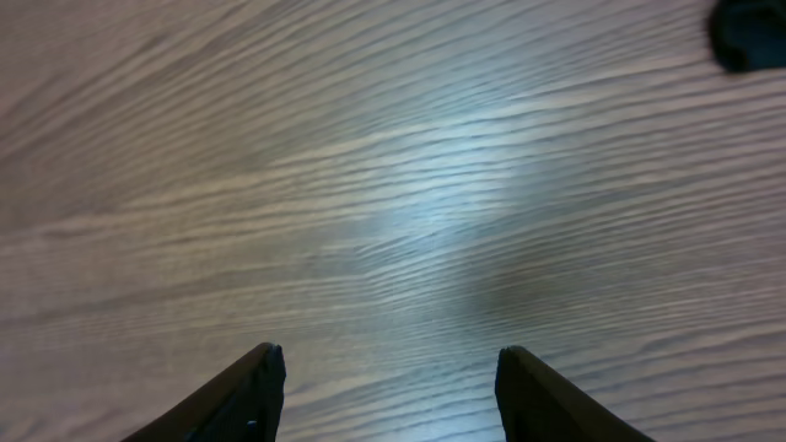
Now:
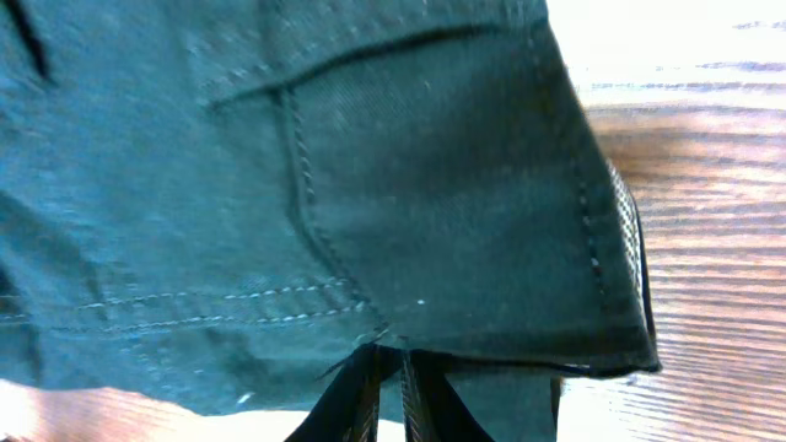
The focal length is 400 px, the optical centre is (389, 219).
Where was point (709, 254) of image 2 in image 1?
[492, 244]
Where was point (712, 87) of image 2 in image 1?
[471, 175]
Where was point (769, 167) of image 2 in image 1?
[500, 202]
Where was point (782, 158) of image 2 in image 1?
[503, 198]
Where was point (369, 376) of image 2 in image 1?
on the gripper
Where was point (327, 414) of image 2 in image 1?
on the gripper
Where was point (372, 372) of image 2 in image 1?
on the gripper
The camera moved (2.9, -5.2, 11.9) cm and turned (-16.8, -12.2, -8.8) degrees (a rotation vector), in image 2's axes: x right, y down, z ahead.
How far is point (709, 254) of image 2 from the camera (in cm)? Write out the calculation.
Same point in image 1: (492, 244)
Lens distortion: small
Corrected for the turn = (492, 244) rotated by (16.8, 12.2, 8.8) degrees = (597, 147)
Parallax in x = 597 - 709 = -112 px
Pixels from centre = 597 - 389 = 208 px
Depth = (focal length * move right - pixels from centre * move ahead) / parallax = (400 * 2.9 - 208 * 11.9) / (-112) = (1160 - 2475.2) / (-112) = -1315.2 / (-112) = 11.7 cm
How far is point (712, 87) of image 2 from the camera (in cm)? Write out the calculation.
Same point in image 1: (471, 175)
Lens distortion: small
Corrected for the turn = (471, 175) rotated by (16.8, 12.2, 8.8) degrees = (593, 63)
Parallax in x = 593 - 712 = -119 px
Pixels from centre = 593 - 389 = 204 px
Depth = (focal length * move right - pixels from centre * move ahead) / parallax = (400 * 2.9 - 204 * 11.9) / (-119) = (1160 - 2427.6) / (-119) = -1267.6 / (-119) = 10.7 cm
